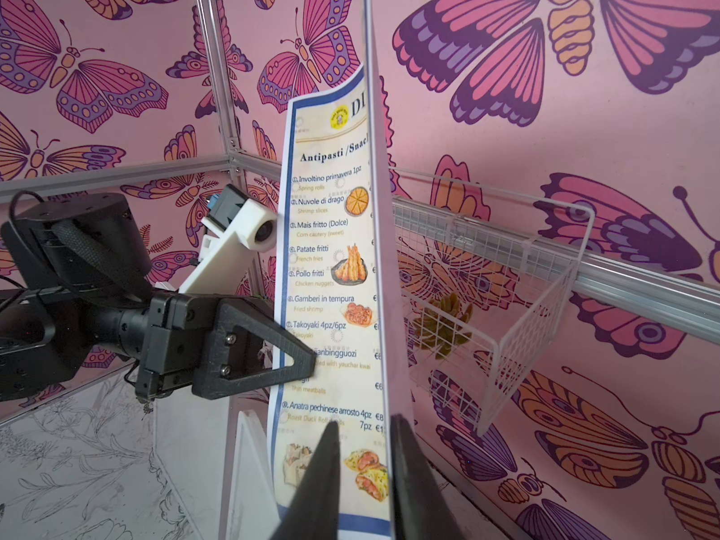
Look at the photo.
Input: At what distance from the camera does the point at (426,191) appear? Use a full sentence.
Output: The depth of the point at (426,191) is 16.3 inches.
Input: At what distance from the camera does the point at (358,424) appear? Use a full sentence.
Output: The depth of the point at (358,424) is 7.6 inches.
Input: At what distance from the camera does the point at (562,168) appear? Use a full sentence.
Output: The depth of the point at (562,168) is 11.4 inches.
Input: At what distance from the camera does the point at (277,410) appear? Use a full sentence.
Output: The depth of the point at (277,410) is 8.7 inches.
